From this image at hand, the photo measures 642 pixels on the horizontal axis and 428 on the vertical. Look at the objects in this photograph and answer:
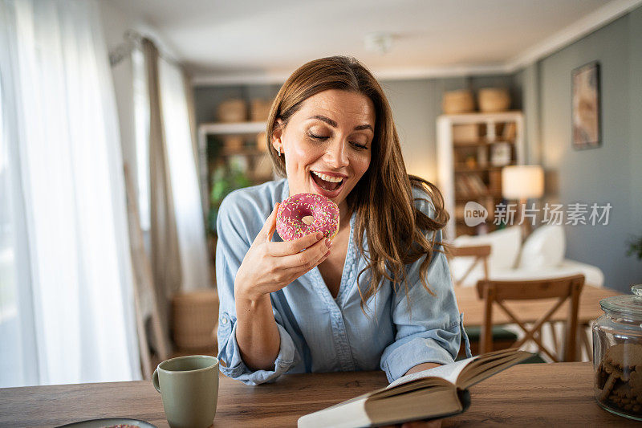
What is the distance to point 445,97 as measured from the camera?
643cm

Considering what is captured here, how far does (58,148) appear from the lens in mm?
2539

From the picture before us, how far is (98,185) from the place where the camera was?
3.02 meters

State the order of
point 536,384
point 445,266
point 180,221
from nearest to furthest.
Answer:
point 536,384 < point 445,266 < point 180,221

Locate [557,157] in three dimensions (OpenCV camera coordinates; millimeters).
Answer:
(2461, -585, 5438)

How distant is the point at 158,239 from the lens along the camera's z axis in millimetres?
4277

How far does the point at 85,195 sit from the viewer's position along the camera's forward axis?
2881mm

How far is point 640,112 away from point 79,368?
11.6 ft

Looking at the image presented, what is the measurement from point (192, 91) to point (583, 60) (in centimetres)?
417

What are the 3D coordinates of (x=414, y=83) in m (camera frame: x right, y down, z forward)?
(1.20, -1.66, 6.68)

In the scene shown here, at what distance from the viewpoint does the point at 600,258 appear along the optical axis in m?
4.38

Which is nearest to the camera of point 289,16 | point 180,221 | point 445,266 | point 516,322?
point 445,266

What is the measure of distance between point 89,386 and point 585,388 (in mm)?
873

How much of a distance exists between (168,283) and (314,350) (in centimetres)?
365

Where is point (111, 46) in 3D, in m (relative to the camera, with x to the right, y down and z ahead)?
(-1.49, -1.19, 3.72)

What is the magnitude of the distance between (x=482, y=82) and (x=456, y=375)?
654 cm

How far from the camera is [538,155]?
595cm

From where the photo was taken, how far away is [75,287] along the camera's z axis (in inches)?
104

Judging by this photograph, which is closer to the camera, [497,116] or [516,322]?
[516,322]

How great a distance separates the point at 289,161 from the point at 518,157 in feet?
19.2

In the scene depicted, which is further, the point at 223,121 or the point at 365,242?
the point at 223,121

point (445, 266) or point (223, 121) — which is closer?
point (445, 266)

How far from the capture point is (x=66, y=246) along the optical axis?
2576 millimetres
